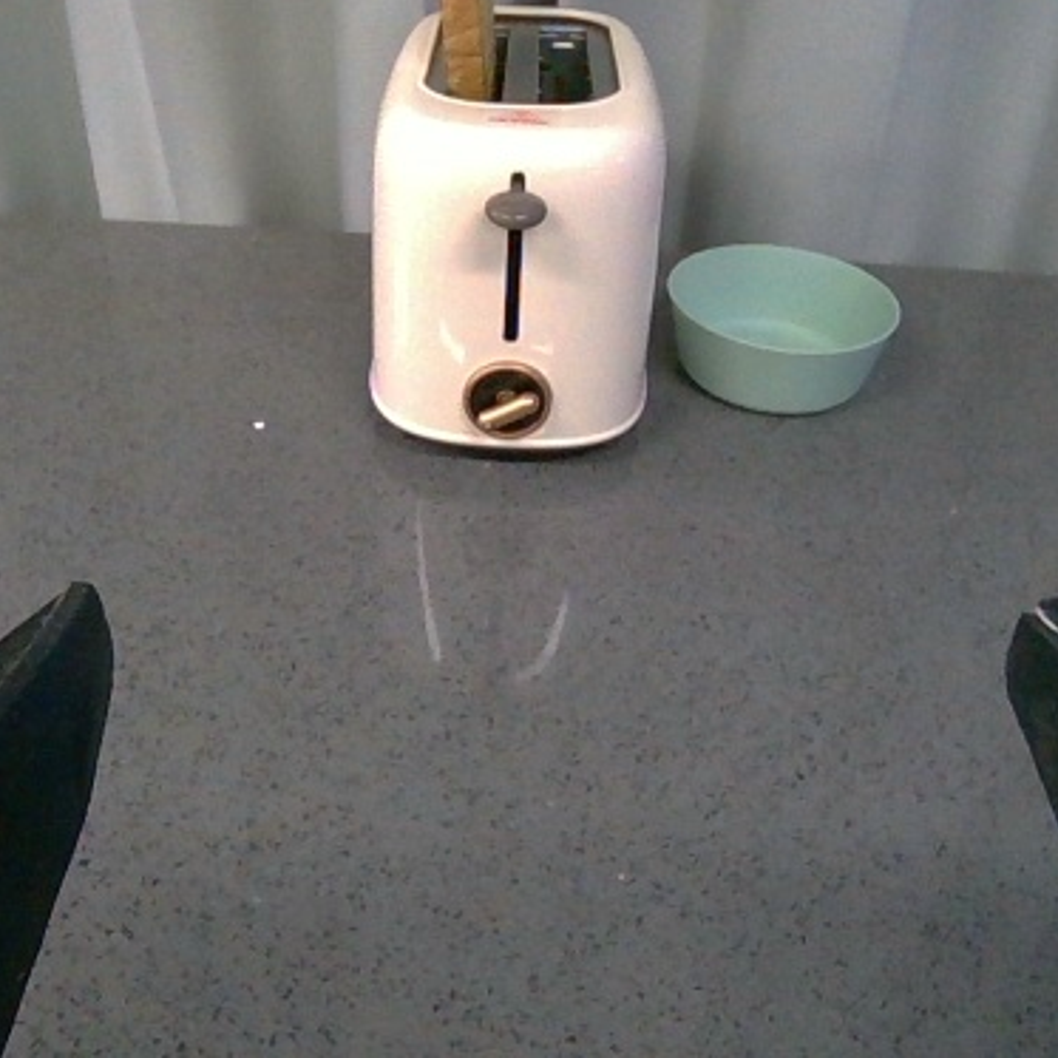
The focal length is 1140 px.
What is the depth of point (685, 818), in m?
0.373
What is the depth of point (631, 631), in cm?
45.0
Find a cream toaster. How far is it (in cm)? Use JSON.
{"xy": [517, 205], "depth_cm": 44.5}
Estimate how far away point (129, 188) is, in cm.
77.7
